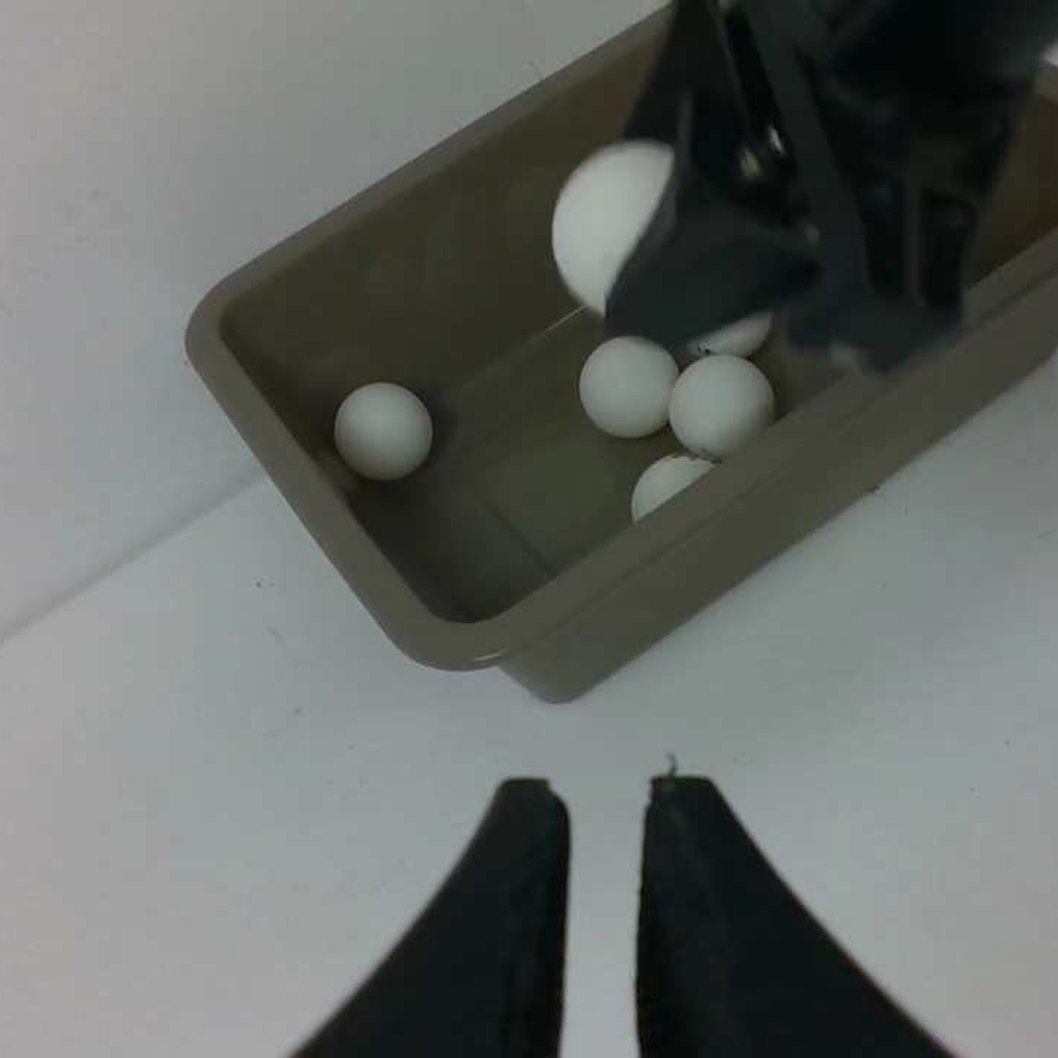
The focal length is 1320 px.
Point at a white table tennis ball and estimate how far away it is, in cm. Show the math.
Position in the image: (382, 423)
Edges: (348, 396), (417, 466)
Size in the image = √((417 − 348)² + (466 − 396)²) = 98 px
True size ≈ 3.9 cm
Depth = focal length × true size / size in the image = 1320 × 3.9 / 98 = 52.5 cm
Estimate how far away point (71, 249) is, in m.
0.477
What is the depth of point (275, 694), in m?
0.503
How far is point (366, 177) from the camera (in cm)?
52.7
